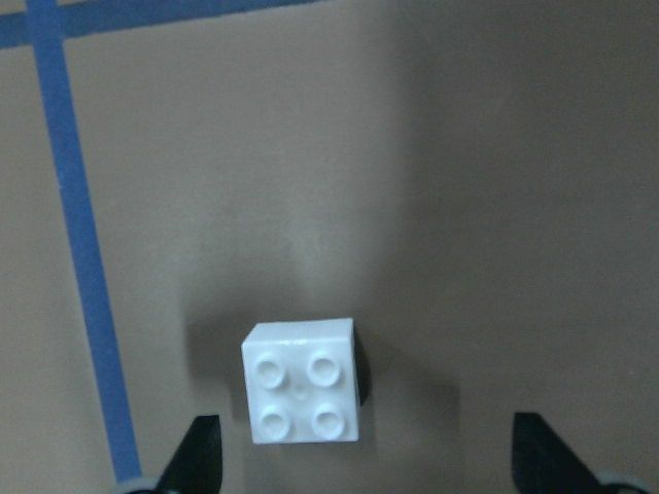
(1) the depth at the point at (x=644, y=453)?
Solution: approx. 157mm
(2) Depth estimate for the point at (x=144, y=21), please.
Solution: approx. 149mm
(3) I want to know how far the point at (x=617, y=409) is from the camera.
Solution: approx. 155mm
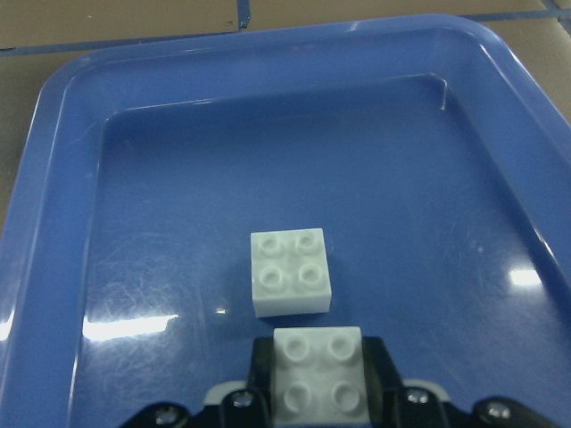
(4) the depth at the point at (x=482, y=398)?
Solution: approx. 159mm
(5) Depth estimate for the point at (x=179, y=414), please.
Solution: approx. 103mm
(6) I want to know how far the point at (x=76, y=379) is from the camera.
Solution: approx. 165mm
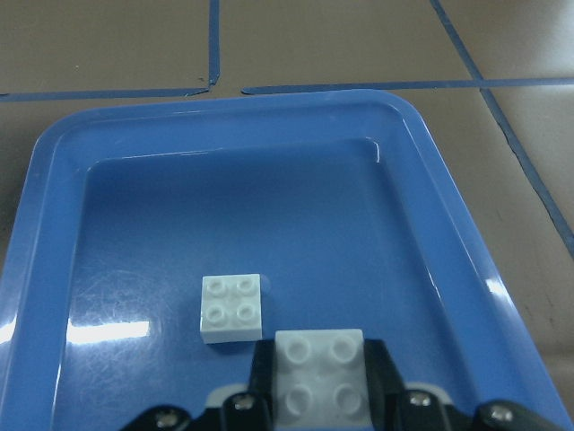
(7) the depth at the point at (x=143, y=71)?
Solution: approx. 367mm
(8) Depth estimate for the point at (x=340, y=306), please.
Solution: approx. 245mm
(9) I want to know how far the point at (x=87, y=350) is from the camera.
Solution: approx. 225mm
